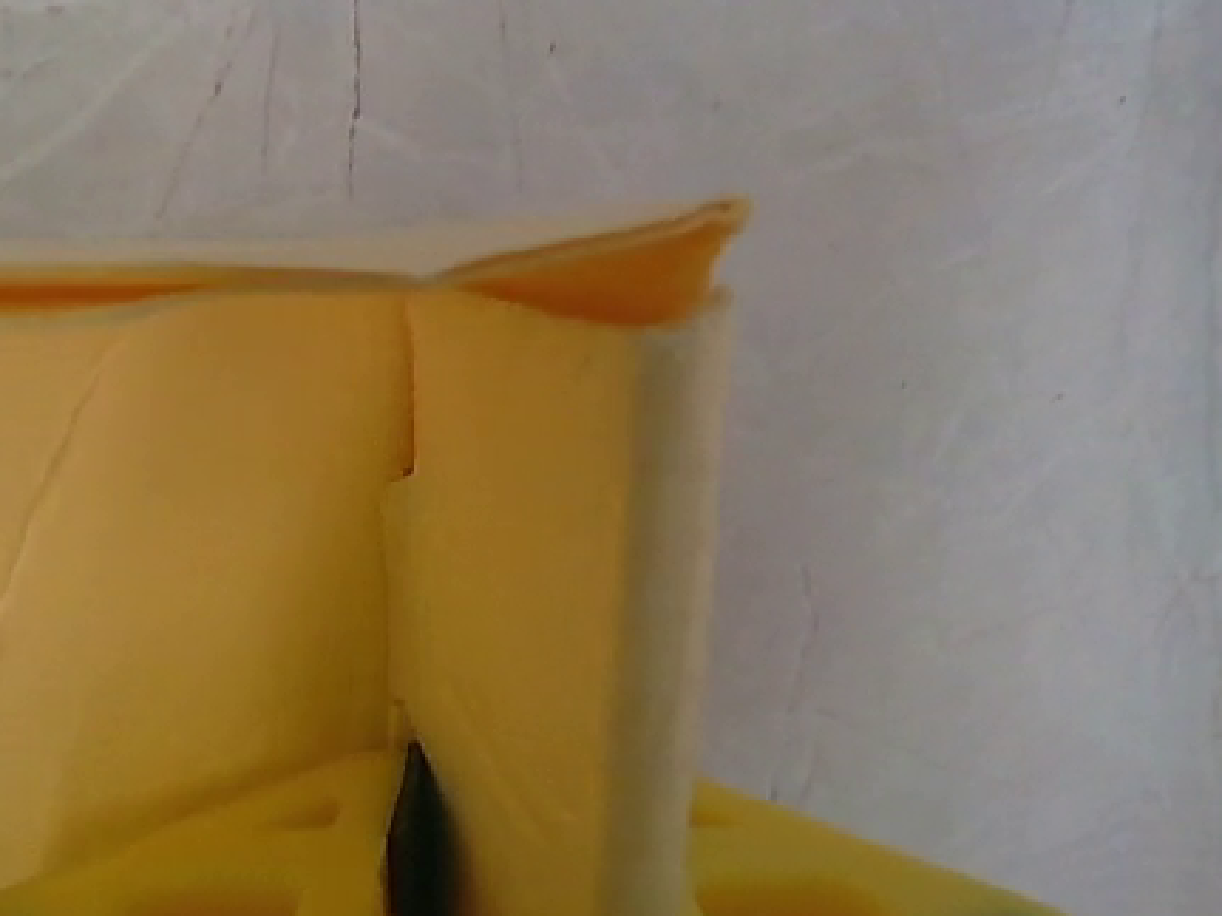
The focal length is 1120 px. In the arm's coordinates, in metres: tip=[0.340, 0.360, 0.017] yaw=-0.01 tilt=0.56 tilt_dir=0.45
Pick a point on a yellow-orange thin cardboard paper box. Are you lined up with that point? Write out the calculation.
Yellow-orange thin cardboard paper box: pixel (12, 562)
Going straight down, the gripper lands at: (467, 784)
Error right in the picture ≈ -0.034 m
Error up in the picture ≈ 0.028 m
Picture right, in the arm's axes = (cos(yaw), sin(yaw)) = (cos(-0.01), sin(-0.01)) = (1.000, -0.010)
Picture up, in the arm's axes = (-sin(yaw), cos(yaw)) = (0.010, 1.000)
Move = error right × picture right + error up × picture up = -0.034 × (1.000, -0.010) + 0.028 × (0.010, 1.000) = (-0.034, 0.028) m
Goal = tip + move = (0.340, 0.360) + (-0.034, 0.028) = (0.306, 0.388) m
Length of the move = √((-0.034)² + 0.028²) = 0.044 m
Lined up (within 0.02 m)? 0.044 ≥ 0.02, so no
